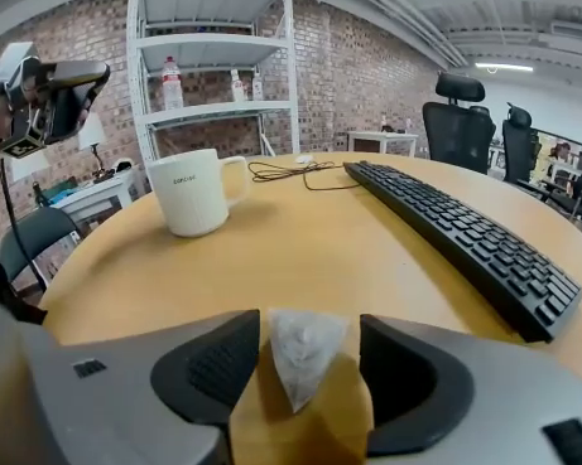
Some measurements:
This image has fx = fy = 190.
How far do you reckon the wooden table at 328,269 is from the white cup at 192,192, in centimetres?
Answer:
Roughly 16.7 cm.
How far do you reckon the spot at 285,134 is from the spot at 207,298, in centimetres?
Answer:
Roughly 188.0 cm.
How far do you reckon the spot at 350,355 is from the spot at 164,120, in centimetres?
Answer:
Roughly 114.7 cm.
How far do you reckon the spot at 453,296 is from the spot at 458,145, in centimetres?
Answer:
Roughly 114.3 cm.
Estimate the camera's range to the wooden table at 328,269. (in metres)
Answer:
Roughly 0.159 m.
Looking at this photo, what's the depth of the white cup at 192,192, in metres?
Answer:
Roughly 0.202 m.
